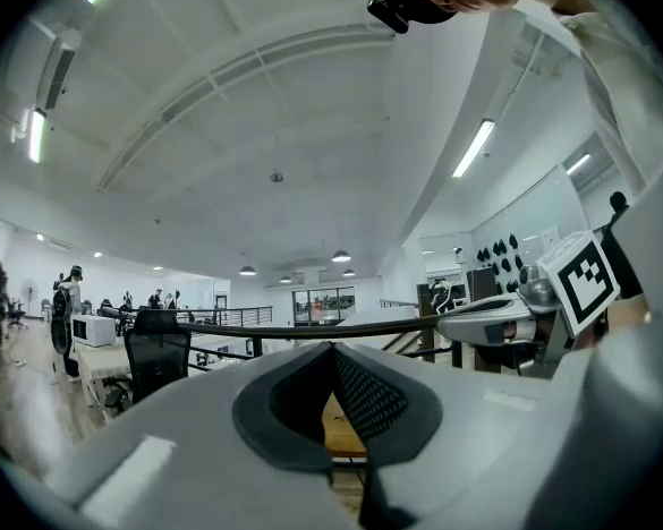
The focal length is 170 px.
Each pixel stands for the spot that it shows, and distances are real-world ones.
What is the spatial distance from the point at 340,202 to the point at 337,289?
157.62 inches

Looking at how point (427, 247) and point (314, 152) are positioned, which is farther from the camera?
point (427, 247)

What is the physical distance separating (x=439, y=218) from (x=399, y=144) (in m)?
2.293

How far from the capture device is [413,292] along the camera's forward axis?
338.4 centimetres

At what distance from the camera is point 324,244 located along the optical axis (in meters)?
5.992

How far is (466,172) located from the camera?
233.5 cm

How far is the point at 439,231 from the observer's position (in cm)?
346.0

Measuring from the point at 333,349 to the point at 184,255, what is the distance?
5.491 meters

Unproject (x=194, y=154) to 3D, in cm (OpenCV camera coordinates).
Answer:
(-228.8, -184.2, 207.6)

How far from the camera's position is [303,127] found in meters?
2.073

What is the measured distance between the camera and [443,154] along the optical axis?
1065mm

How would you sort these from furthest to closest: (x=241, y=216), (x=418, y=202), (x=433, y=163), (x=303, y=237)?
(x=303, y=237) > (x=241, y=216) > (x=418, y=202) > (x=433, y=163)

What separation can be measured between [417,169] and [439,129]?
0.609 meters

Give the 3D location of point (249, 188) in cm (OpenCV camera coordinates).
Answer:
(-168.7, -158.4, 315.2)

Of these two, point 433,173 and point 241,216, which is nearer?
point 433,173

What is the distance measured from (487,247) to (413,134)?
2878 mm

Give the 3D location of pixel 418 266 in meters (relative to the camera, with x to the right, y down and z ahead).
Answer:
(1.847, 0.040, 3.393)

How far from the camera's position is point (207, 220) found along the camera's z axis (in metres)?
3.924

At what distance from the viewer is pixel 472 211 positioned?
302.6cm

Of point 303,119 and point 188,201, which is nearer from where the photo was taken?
point 303,119

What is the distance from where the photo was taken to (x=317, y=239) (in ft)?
18.604

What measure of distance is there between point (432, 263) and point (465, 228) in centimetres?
117.8

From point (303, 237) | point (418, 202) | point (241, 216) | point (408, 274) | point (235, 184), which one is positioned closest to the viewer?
point (418, 202)
